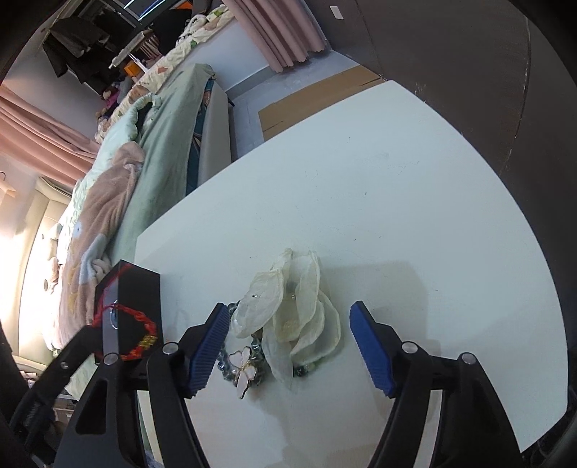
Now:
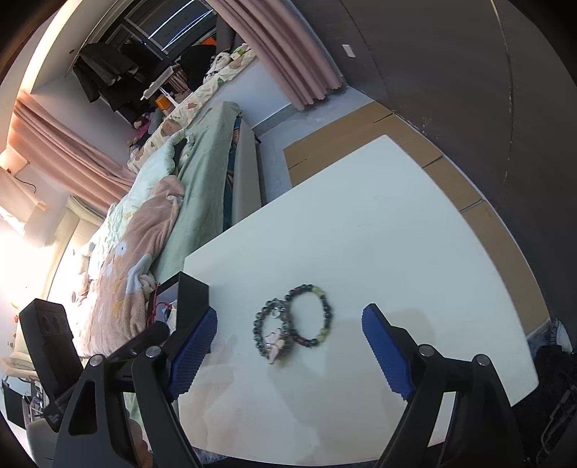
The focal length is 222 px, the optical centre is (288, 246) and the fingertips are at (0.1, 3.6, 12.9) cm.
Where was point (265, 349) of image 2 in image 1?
[231, 373]
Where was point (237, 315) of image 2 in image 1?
[194, 318]
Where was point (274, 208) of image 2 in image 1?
[243, 168]
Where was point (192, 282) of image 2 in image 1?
[137, 271]
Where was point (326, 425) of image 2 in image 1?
out of view
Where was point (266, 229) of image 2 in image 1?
[230, 196]
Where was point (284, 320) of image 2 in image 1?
[253, 336]
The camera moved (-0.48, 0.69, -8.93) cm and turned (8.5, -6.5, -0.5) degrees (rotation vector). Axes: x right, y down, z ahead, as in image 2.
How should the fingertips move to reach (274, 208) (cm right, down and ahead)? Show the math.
In image 1: (243, 168)
Lens distortion: small
Corrected for the turn = (243, 168) rotated by (-8.5, 6.5, 0.5) degrees = (271, 204)
Disparity in y = 204 - 208 = -4 px, too small to triangulate
Depth by eye ~ 34.3 cm
Right of the camera = (x - centre x) * depth / focal length = (274 - 288) * 34.3 / 222 = -2.2 cm
Down from the camera = (y - centre y) * depth / focal length = (208 - 246) * 34.3 / 222 = -5.9 cm
Offset = (right, down, depth) - fingertips = (-2.2, -5.9, 34.3) - (0.1, 3.6, 12.9) = (-2.3, -9.5, 21.4) cm
If I closed now, would that point be between the fingertips? no
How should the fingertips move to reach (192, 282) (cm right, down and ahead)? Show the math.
In image 1: (137, 271)
Lens distortion: too large to triangulate
Depth by eye ~ 31.6 cm
Right of the camera ~ -14.8 cm
Down from the camera ~ 5.4 cm
Offset = (right, down, depth) - fingertips = (-14.8, 5.4, 31.6) - (0.1, 3.6, 12.9) = (-14.9, 1.8, 18.7) cm
If I closed now, would that point be between the fingertips? no
